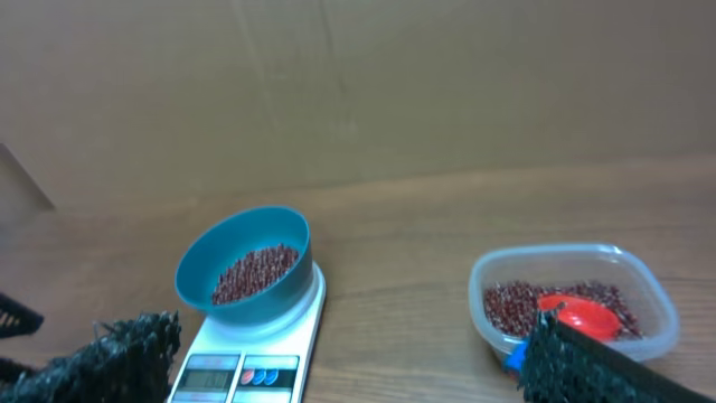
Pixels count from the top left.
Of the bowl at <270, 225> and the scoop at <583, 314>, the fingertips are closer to the scoop.
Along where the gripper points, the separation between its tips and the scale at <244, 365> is 8.5 inches.
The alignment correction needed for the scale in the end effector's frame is 4.9 inches left and 10.4 inches down.
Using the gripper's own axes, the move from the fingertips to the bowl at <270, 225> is 4.7 inches left, 6.7 inches down and 14.6 inches forward.
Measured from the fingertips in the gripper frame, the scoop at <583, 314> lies 8.2 inches right, 6.4 inches down and 7.4 inches forward.
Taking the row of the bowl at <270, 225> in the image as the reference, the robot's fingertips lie below it.
